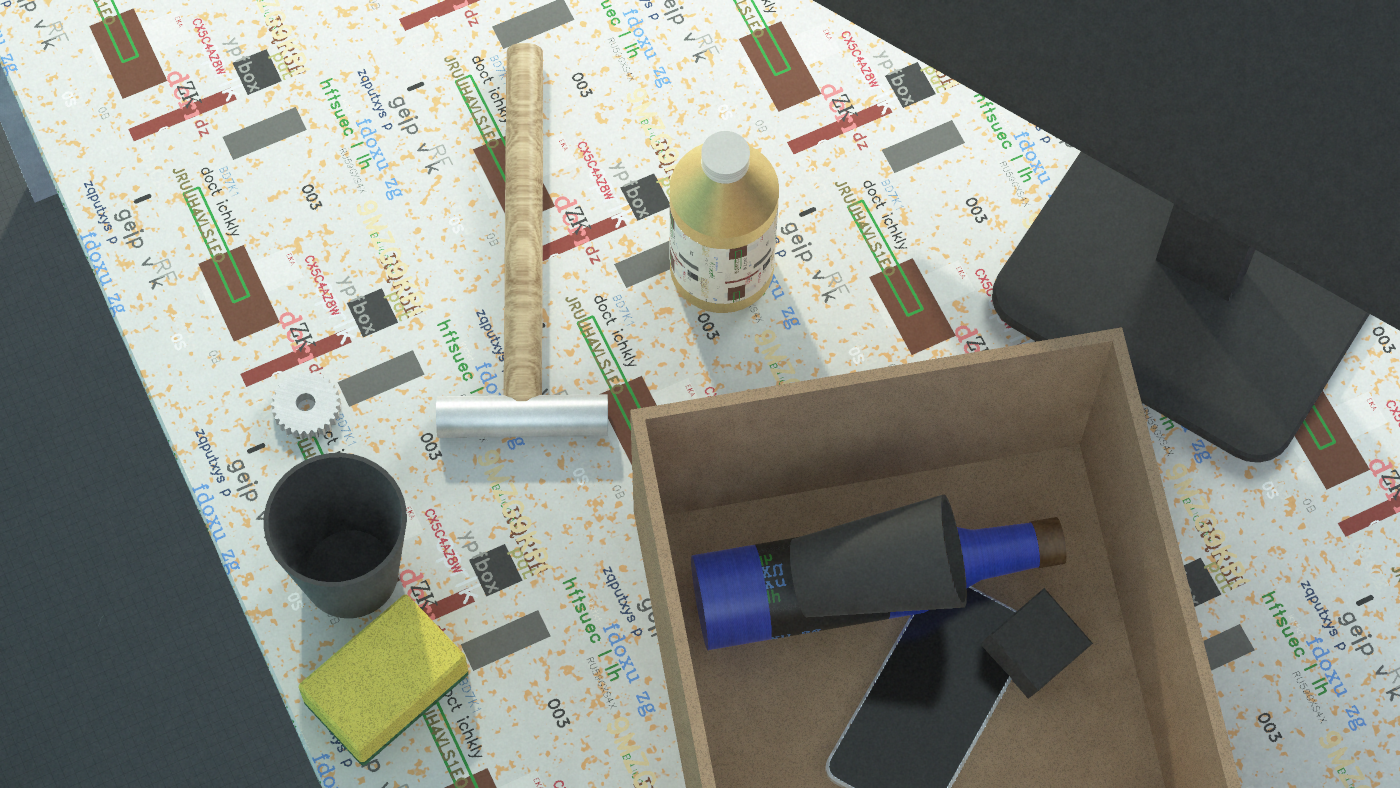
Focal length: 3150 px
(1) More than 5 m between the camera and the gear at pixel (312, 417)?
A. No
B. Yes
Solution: A.
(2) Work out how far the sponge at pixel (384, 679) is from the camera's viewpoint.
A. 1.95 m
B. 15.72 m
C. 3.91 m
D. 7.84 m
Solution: A.
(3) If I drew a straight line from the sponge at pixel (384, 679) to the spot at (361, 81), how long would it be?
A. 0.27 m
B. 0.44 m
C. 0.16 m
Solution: B.
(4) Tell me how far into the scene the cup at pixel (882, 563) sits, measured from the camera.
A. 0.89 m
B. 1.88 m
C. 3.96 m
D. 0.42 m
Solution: B.
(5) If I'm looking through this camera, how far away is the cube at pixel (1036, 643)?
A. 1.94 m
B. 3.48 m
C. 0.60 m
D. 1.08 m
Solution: A.
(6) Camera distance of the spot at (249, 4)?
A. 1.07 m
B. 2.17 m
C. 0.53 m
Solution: B.
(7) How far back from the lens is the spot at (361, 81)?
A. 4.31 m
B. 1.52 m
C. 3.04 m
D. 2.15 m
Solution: D.
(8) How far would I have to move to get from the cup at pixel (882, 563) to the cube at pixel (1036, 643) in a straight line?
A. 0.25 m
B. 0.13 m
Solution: B.
